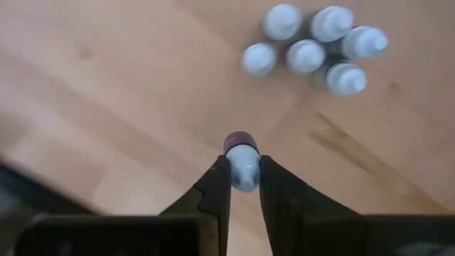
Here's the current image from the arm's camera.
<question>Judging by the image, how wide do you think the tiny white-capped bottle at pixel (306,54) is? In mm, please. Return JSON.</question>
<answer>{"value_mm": 20}</answer>
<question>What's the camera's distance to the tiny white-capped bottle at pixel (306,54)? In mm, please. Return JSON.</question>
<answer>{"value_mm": 118}</answer>
